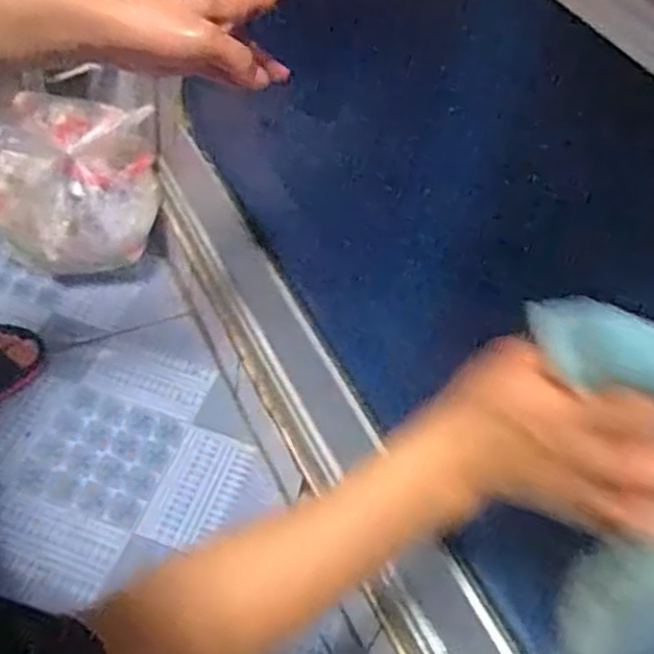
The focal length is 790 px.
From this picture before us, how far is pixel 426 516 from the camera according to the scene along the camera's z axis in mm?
395

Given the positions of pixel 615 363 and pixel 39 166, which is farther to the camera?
pixel 39 166

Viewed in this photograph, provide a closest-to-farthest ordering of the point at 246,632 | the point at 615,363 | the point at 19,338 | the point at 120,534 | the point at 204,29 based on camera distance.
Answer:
the point at 615,363, the point at 246,632, the point at 204,29, the point at 120,534, the point at 19,338

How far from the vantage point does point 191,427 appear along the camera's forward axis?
0.804m

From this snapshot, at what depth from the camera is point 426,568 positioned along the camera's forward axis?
587 mm

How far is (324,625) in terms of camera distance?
2.255ft

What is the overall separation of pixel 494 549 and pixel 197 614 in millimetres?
218

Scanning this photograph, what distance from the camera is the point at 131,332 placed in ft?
2.891

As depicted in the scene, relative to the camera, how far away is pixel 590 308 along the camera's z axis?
1.159 ft

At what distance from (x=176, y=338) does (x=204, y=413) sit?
11.0cm

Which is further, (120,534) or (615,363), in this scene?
(120,534)

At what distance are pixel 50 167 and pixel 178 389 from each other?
0.272 m

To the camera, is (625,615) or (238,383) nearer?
(625,615)

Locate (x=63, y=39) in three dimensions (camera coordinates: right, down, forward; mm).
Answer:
(-158, -172, 464)

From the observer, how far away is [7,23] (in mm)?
451

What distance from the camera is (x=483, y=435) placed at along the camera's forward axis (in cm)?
39.4

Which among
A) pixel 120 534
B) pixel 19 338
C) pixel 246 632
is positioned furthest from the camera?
pixel 19 338

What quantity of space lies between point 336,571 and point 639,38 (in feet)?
0.897

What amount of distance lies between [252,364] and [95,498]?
19.6 cm

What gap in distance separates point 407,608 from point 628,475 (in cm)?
31.1

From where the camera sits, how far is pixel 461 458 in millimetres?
395

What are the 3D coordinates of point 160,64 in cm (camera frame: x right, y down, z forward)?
(-10.3, -16.3, 48.3)

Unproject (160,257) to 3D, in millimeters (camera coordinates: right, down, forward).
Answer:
(-199, -84, 935)
